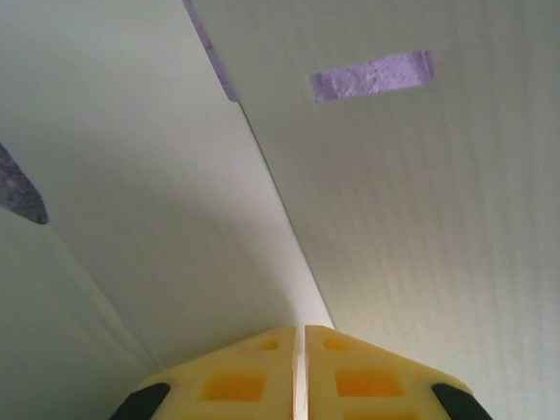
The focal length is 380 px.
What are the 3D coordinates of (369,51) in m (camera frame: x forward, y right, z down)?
(0.066, 0.016, -0.028)

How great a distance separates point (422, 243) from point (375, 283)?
0.018m

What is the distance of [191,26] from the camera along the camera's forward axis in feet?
0.230

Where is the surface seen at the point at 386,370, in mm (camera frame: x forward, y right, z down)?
(68, 19, 29)

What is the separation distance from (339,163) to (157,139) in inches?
1.44

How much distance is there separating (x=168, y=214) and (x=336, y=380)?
0.044 meters

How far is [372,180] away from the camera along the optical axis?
0.264 feet

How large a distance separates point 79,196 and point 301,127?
4.3 cm

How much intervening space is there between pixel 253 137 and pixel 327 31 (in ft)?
0.087

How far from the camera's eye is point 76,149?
0.205 ft

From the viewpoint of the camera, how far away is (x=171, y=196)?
7.3 centimetres

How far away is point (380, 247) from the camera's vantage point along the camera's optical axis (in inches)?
3.55

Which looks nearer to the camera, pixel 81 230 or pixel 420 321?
pixel 81 230

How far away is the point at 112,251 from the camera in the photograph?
0.069 meters

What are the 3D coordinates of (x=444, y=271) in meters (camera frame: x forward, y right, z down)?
(0.090, 0.040, 0.015)

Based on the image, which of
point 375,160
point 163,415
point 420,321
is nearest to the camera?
point 163,415

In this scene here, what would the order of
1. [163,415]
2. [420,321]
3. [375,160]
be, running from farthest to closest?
[420,321], [375,160], [163,415]

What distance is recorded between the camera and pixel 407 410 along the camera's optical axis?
5.7 cm

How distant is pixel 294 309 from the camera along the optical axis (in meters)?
0.097

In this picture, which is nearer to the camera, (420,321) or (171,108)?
(171,108)

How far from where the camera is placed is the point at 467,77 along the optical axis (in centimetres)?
6.5

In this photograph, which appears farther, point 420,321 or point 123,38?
point 420,321

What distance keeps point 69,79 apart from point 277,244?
5.3 centimetres
